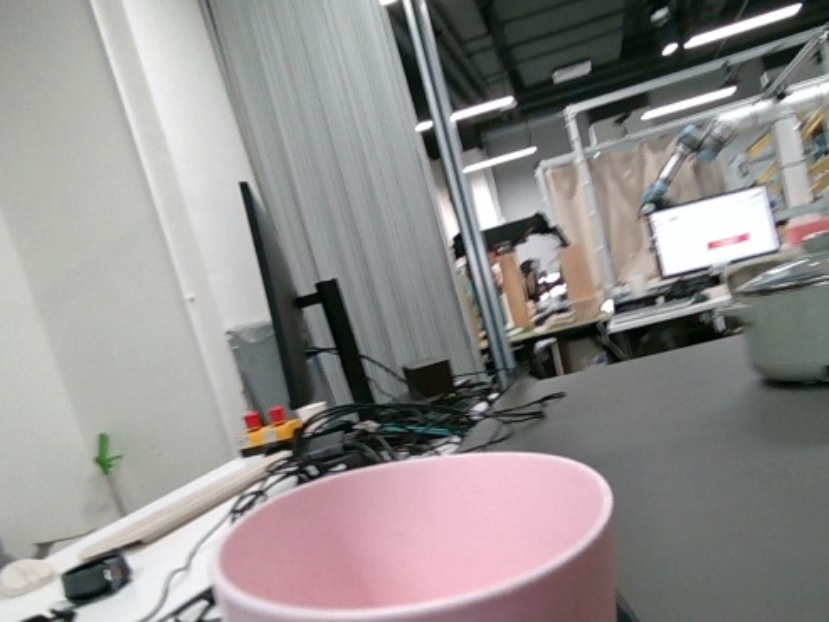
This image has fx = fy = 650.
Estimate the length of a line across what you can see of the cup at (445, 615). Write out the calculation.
Actual span: about 6.2 cm
Opposite edges: (224, 615), (614, 615)
Span in the image = 614 - 224 = 390 px
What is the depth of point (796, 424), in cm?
73.6
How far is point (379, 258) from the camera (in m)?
2.755
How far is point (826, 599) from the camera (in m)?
0.389
